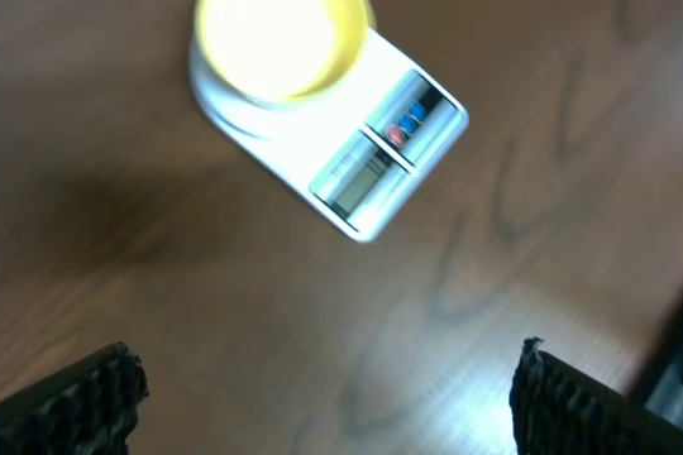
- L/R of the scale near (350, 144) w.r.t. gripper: right
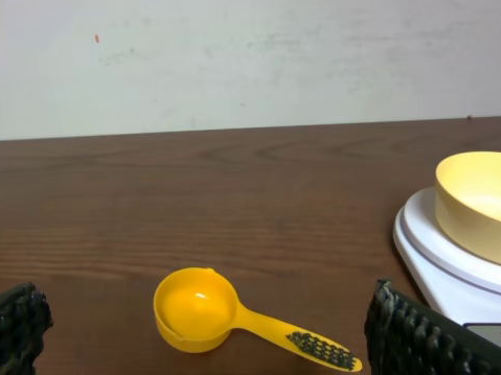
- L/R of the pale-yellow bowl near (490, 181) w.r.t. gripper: right
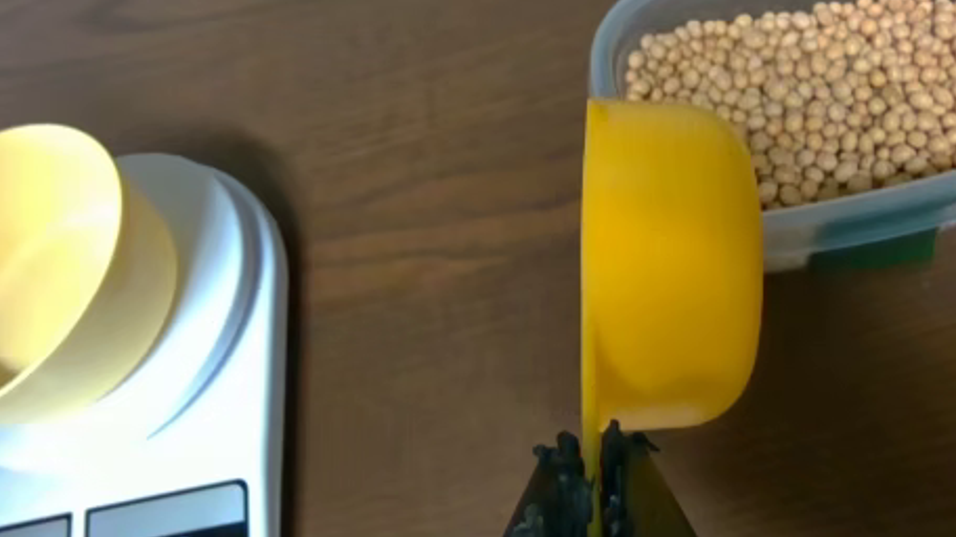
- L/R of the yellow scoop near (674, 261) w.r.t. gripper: right
